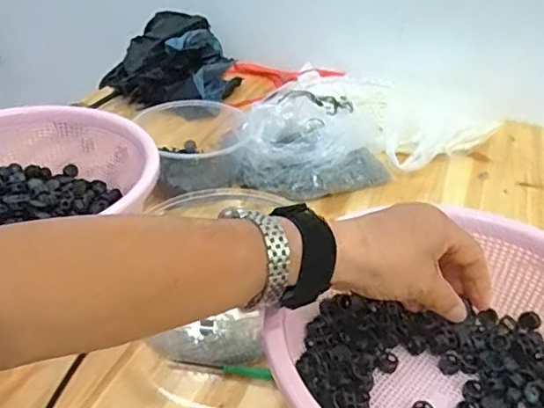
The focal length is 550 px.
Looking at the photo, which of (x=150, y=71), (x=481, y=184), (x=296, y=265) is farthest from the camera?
(x=150, y=71)

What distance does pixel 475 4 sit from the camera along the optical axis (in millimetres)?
1498

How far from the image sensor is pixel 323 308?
0.483m

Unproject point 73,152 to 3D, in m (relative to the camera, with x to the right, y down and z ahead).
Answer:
(-0.273, -0.071, 0.761)

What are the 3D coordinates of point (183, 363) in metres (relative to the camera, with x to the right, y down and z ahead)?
(-0.076, 0.138, 0.478)

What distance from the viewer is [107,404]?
1.461 feet

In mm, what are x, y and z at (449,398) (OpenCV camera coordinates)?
(142, 157, 445)

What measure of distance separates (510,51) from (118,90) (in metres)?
1.166

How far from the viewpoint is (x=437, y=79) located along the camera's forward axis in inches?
66.39

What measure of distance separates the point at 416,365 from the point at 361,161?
1.018 feet

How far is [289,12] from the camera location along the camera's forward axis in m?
1.531

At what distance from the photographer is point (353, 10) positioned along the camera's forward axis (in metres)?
1.528

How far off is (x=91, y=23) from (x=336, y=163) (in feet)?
4.239

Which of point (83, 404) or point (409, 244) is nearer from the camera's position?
point (409, 244)

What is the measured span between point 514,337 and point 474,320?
3.6 cm

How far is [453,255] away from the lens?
0.378 meters

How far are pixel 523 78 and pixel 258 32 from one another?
78.4cm

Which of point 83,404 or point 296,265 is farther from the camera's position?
point 83,404

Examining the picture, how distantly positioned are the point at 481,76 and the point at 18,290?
1.629 metres

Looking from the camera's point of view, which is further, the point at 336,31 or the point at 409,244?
the point at 336,31

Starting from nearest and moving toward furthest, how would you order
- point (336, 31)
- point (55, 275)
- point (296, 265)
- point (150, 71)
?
point (55, 275), point (296, 265), point (150, 71), point (336, 31)

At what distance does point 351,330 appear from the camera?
0.484 m

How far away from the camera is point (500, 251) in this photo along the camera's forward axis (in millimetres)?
503
